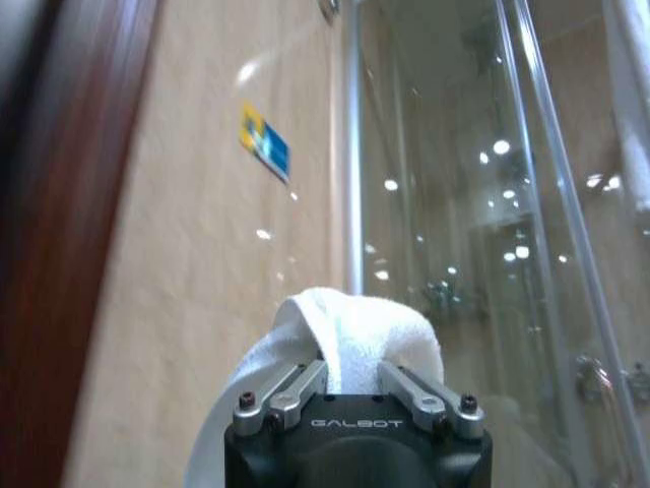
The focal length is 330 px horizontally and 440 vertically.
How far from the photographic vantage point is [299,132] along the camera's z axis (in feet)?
2.19

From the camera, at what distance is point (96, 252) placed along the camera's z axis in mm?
301

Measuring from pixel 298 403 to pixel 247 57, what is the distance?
543mm

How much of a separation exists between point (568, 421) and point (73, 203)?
737mm

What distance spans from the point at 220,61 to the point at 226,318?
295mm

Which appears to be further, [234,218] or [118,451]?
[234,218]

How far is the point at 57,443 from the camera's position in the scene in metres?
0.26

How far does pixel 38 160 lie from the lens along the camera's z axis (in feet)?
0.95

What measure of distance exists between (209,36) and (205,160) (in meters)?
0.15

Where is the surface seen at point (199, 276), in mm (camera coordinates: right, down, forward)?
(-161, 26, 414)

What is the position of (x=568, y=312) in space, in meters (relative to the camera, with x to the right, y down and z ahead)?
(0.430, 0.086, 0.590)

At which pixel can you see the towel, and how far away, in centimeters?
(351, 337), 16.6 centimeters

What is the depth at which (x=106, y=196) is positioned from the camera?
0.32 meters

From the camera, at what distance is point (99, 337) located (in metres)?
0.31

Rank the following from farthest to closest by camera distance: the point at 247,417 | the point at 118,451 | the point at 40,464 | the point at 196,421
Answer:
the point at 196,421
the point at 118,451
the point at 40,464
the point at 247,417

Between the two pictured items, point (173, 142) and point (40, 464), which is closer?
point (40, 464)

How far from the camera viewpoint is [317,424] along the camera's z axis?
0.12m

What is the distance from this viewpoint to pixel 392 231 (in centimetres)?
78.1
